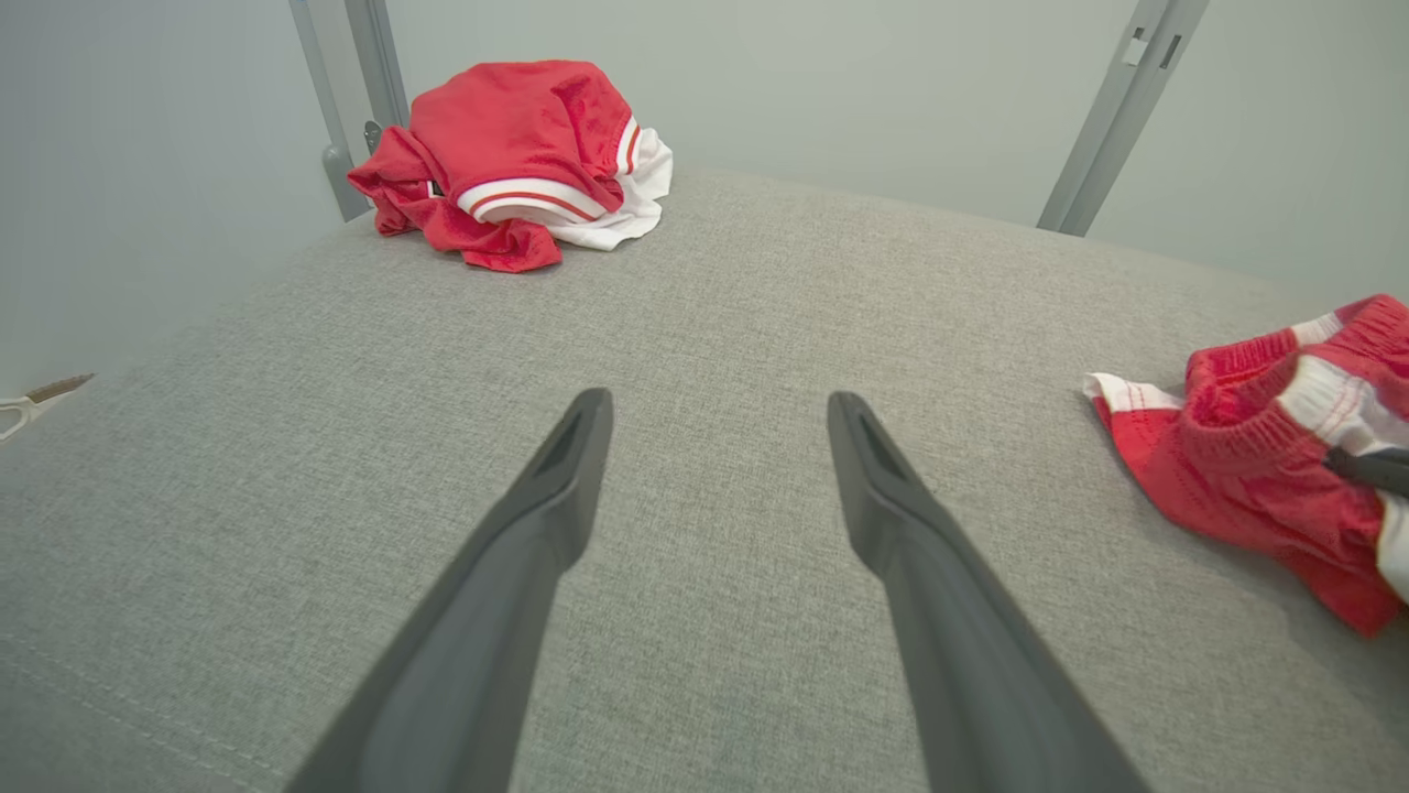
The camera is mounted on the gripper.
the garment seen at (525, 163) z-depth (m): 0.30
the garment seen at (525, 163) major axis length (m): 0.22
